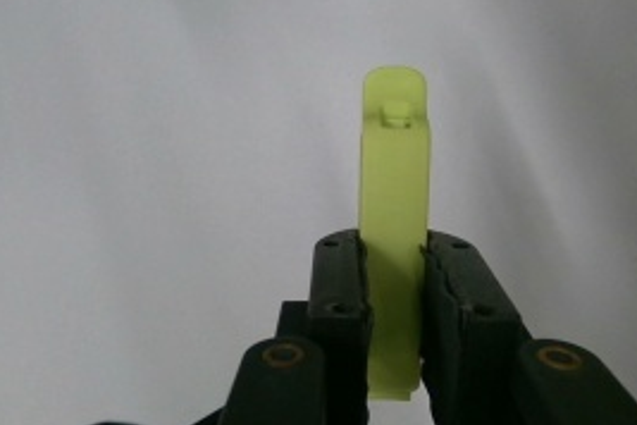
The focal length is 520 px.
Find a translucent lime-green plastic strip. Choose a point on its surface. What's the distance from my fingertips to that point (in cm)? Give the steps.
Where the fingertips would meet: pixel (378, 273), depth ≈ 11.2 cm
Translucent lime-green plastic strip: pixel (397, 127), depth ≈ 8.5 cm
Ahead = object depth - fingertip depth = 8.5 - 11.2 = -2.7 cm
Right of the fingertips ≈ 0.1 cm
Down from the fingertips ≈ -2.6 cm
Distance = √(ahead² + right² + down²) = √((-2.7)² + 0.1² + (-2.6)²) = 3.7 cm
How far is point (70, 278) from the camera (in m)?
0.190
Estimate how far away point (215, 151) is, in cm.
18.1
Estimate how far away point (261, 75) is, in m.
0.179
